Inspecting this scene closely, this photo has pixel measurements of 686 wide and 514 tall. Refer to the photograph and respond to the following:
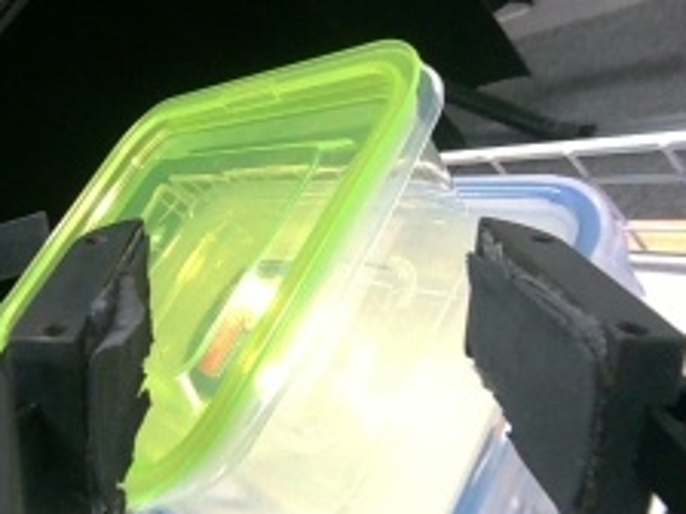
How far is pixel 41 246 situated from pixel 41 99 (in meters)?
0.942

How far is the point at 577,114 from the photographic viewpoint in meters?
1.479

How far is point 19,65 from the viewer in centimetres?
104.6

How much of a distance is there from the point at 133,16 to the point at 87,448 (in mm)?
1240

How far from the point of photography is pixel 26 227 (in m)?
0.264

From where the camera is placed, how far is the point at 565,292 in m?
0.083

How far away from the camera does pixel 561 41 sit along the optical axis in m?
1.643

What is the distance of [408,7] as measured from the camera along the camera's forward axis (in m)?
1.315

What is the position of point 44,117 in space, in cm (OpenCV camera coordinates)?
(-51.5, -24.1, 108.5)

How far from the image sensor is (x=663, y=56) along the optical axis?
4.640 feet

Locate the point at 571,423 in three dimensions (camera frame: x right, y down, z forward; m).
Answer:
(0.025, 0.019, 0.080)

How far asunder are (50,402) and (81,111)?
3.841 feet

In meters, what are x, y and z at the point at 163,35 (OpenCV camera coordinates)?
(-0.339, -0.421, 1.213)

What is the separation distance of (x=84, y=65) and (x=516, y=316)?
1.187 meters

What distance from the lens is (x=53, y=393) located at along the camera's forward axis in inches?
2.92

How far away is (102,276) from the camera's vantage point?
0.091 metres

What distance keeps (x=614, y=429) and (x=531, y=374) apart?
0.58 inches

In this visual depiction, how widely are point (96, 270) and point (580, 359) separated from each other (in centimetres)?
6.5
